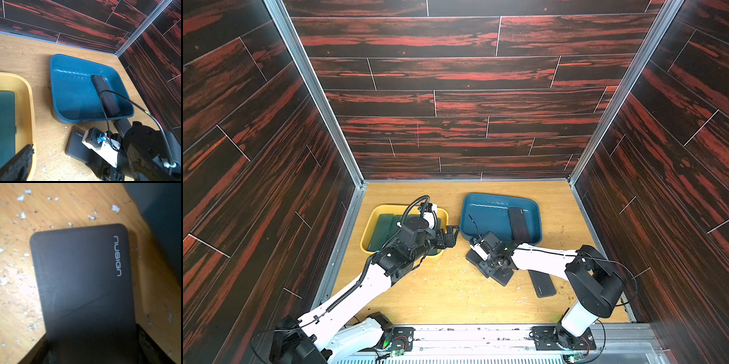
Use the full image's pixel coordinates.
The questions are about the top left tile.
**Question:** What's the as-the-crow-flies distance from the spot at <97, 148> to the yellow tray at pixel <29, 94>? Tell me briefly.
**Answer:** It's about 20.4 centimetres.

**Question:** I need to know which of the spot at <100, 70> and the yellow tray at pixel <29, 94> is farther from the camera. Tell me briefly.
**Answer:** The spot at <100, 70>.

**Question:** What depth does the camera see the spot at <24, 32> at? Tell me briefly.
**Answer:** The spot at <24, 32> sits about 41.5 centimetres away.

**Question:** Depth to the spot at <111, 108>, please. Tell me briefly.
**Answer:** Around 44.8 centimetres.

**Question:** Which one is closer to the lens, the spot at <35, 109> or the spot at <126, 18>, in this image? Tell me briefly.
**Answer:** The nearer one is the spot at <35, 109>.

**Question:** What is the depth value of the spot at <74, 10>? Tell me briefly.
**Answer:** Roughly 44.6 centimetres.

